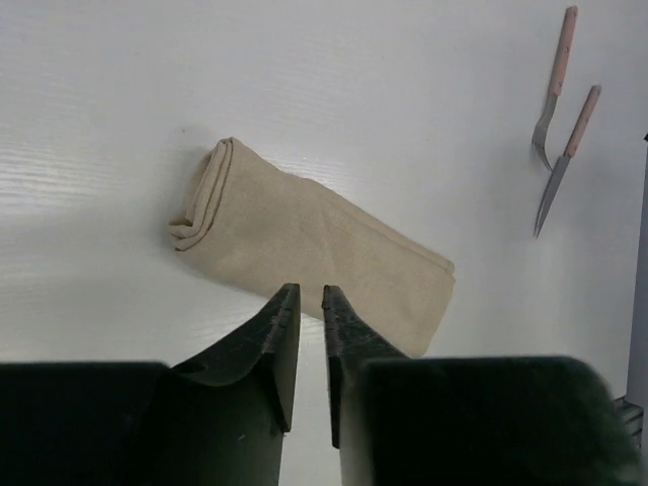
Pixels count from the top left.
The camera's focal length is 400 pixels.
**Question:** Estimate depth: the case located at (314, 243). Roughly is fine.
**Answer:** 300 mm

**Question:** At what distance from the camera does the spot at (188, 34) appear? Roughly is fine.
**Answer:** 260 mm

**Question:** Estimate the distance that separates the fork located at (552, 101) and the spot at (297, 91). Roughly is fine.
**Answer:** 341 mm

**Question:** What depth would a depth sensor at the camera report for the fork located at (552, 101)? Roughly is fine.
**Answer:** 469 mm

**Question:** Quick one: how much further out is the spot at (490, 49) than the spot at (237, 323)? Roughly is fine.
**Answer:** 122 mm

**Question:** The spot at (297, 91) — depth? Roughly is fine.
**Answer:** 303 mm

